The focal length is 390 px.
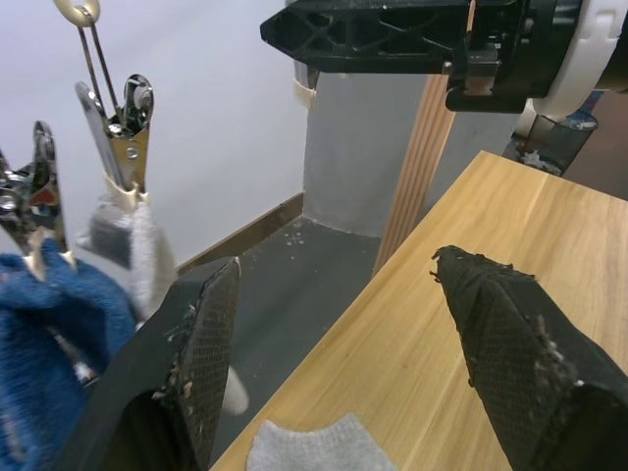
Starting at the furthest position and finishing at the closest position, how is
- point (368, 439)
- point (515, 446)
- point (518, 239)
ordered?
point (518, 239), point (368, 439), point (515, 446)

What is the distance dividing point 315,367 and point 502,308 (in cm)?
23.7

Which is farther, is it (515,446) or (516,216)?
(516,216)

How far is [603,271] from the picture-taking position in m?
0.397

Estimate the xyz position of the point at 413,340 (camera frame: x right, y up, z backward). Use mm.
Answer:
(85, -88, -316)

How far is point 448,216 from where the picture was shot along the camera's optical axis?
0.445m

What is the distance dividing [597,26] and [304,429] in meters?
0.256

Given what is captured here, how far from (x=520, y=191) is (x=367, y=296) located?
0.965 ft

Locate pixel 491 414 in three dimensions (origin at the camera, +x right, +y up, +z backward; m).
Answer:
(0.037, -0.037, -0.077)

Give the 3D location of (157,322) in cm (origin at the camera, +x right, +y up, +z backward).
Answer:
(-2.7, -1.6, -6.8)

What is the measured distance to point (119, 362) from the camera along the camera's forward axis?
0.202ft

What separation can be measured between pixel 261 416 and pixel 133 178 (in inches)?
7.10

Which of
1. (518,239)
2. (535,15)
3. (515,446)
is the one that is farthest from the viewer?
(518,239)

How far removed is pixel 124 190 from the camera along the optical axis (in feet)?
0.532

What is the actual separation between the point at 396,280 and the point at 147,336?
0.319 meters

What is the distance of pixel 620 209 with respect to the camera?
1.587ft

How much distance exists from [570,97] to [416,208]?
0.437 m

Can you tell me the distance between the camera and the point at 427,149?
19.80 inches

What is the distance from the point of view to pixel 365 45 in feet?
0.413

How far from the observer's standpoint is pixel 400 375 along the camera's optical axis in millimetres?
293

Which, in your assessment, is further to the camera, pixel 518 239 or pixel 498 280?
pixel 518 239

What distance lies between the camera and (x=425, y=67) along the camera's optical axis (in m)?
0.123

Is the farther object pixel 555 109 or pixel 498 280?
pixel 555 109
